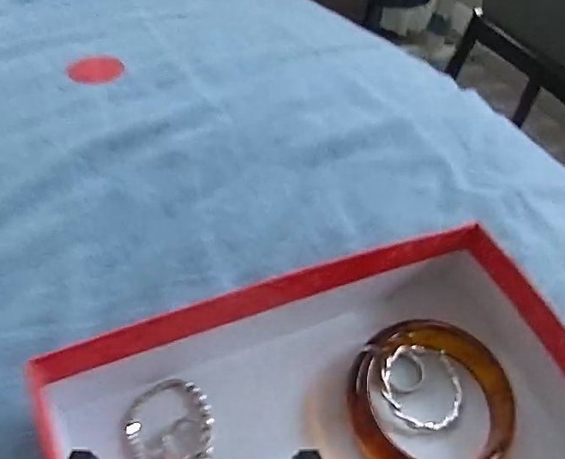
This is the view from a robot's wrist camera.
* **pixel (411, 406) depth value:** 8 inches
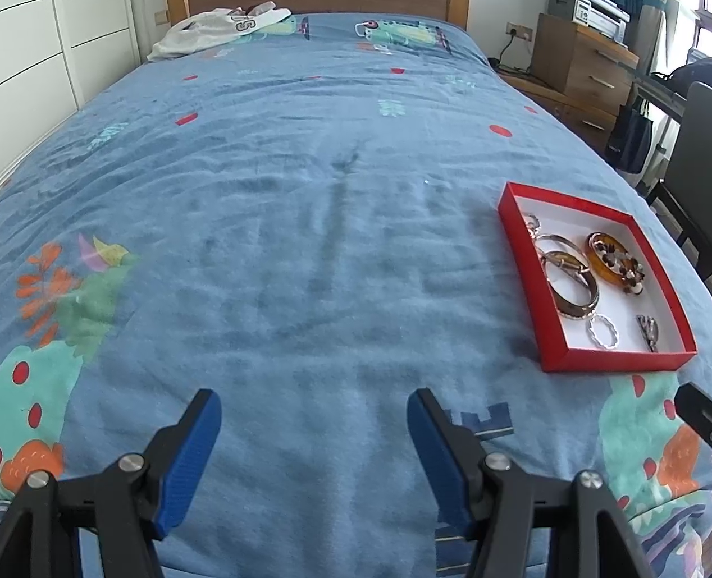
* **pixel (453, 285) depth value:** 11 inches
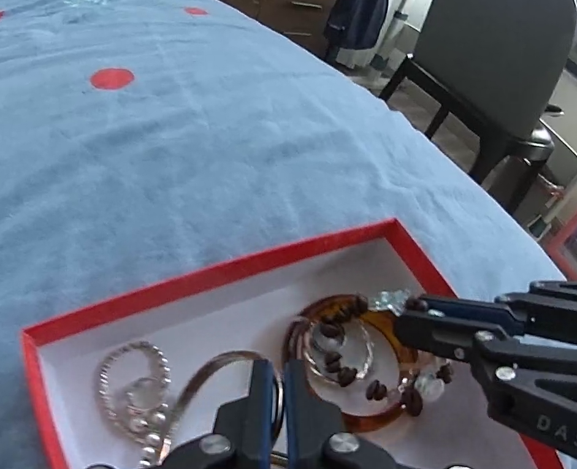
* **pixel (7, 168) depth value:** 8 inches
